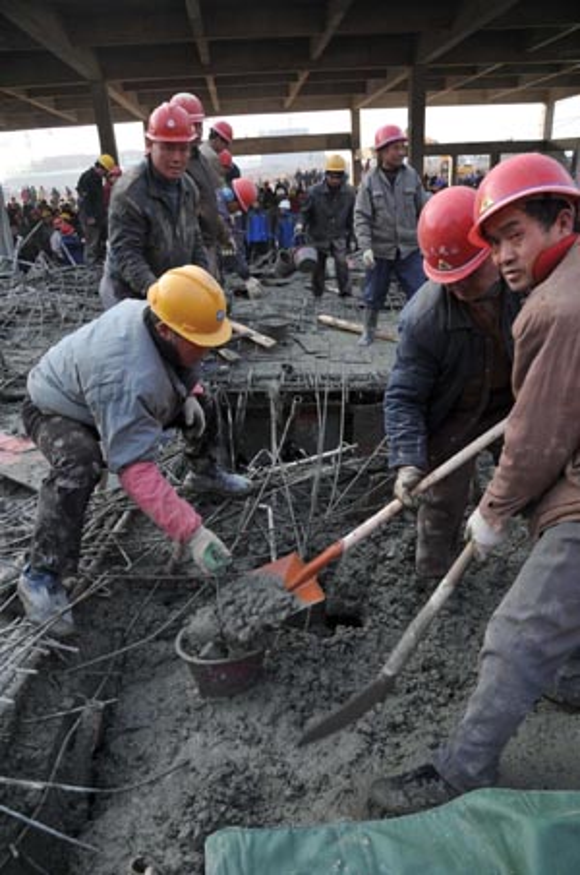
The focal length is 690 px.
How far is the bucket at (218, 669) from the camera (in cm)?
281.1
